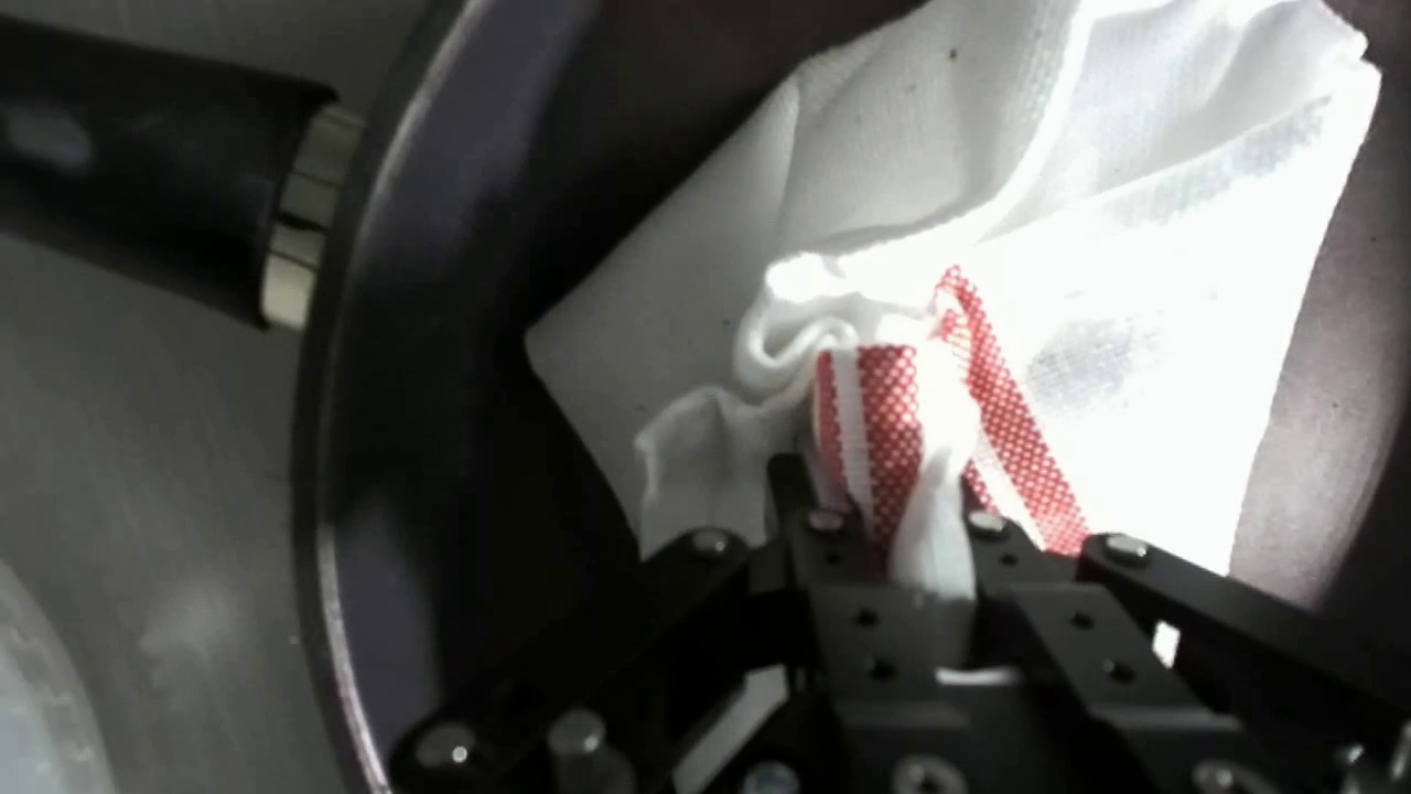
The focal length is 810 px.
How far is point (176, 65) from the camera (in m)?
0.121
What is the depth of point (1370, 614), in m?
0.202
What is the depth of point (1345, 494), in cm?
19.7
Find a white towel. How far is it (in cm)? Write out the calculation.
Pixel: (1006, 213)
Edges: (567, 297), (1301, 297)
Span in the image = 1301 - 567 = 734 px
Real span ≈ 15.2 cm
Distance from the camera = focal length * real span / span in the image = 810 * 15.2 / 734 = 16.8 cm
